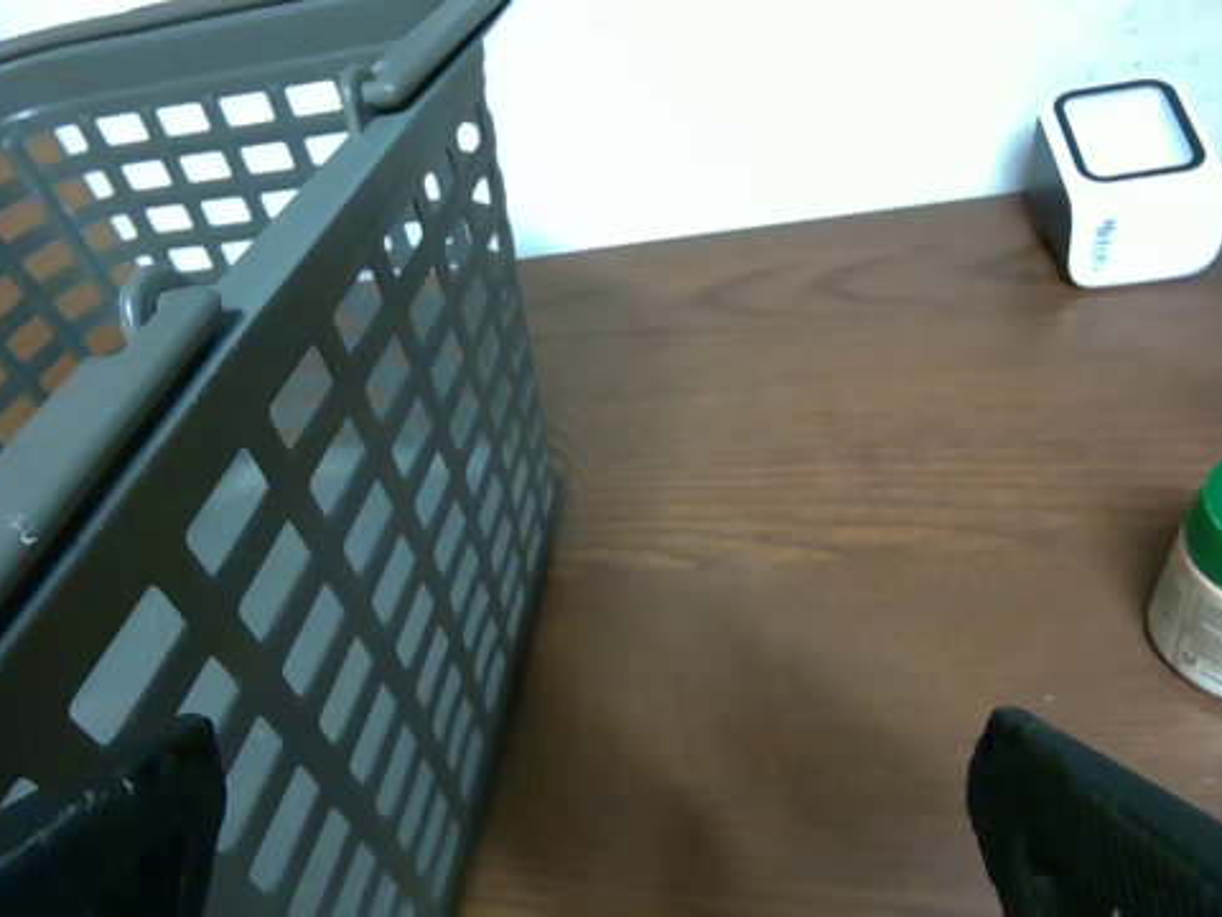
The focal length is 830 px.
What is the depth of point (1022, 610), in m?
0.37
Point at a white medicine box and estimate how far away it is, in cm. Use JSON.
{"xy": [1129, 189], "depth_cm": 48.1}
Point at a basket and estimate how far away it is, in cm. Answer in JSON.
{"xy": [207, 523], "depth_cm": 15.7}
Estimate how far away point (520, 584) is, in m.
0.38
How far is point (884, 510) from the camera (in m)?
0.43
